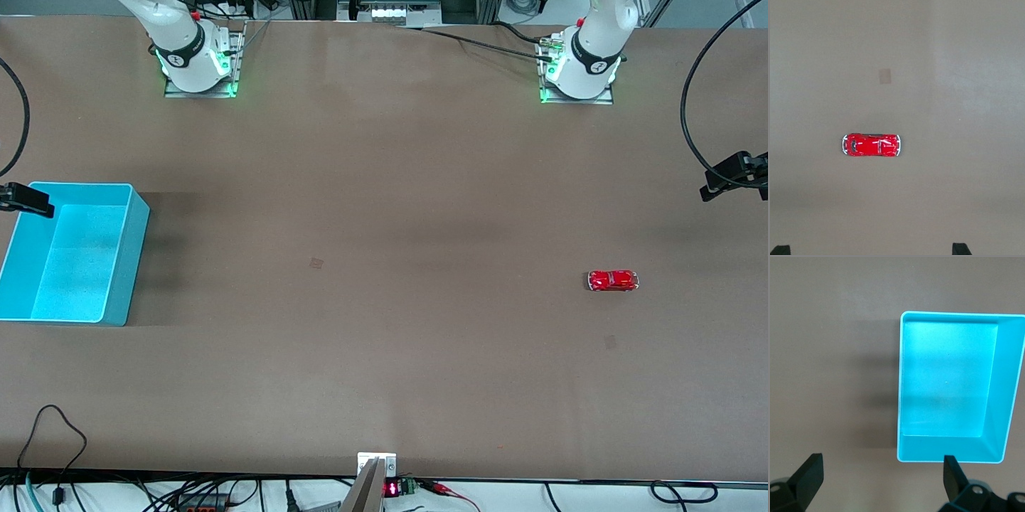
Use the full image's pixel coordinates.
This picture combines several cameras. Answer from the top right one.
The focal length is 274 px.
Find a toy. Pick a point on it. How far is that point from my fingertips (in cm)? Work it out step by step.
Where the fingertips would meet: pixel (873, 249), depth ~ 16.4 cm
Toy: pixel (871, 145), depth ~ 54.0 cm
Ahead = object depth - fingertip depth = 54.0 - 16.4 = 37.6 cm
Right of the fingertips ~ -2.8 cm
Down from the fingertips ~ -6.3 cm
Total distance = sqrt(ahead**2 + right**2 + down**2) = sqrt(37.6**2 + (-2.8)**2 + (-6.3)**2) = 38.2 cm
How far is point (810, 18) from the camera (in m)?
0.53
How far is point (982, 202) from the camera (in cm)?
59.8
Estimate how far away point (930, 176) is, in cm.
58.4
